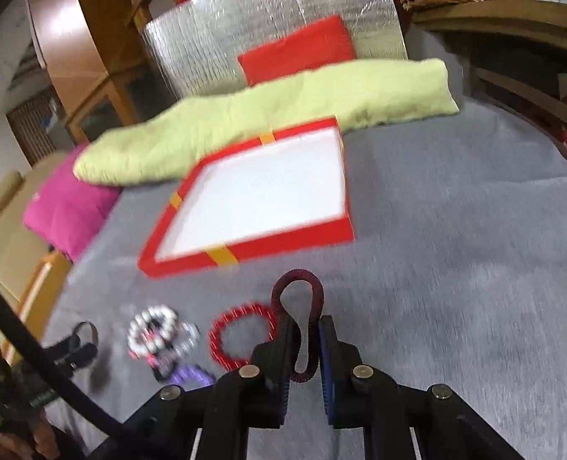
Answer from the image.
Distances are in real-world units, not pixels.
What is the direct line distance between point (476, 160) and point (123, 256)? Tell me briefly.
Close to 21.8 inches.

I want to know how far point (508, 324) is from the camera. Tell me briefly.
I'd estimate 4.6 inches.

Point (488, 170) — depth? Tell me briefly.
9.1 inches, roughly.

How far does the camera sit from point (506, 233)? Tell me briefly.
Its depth is about 6.5 inches.

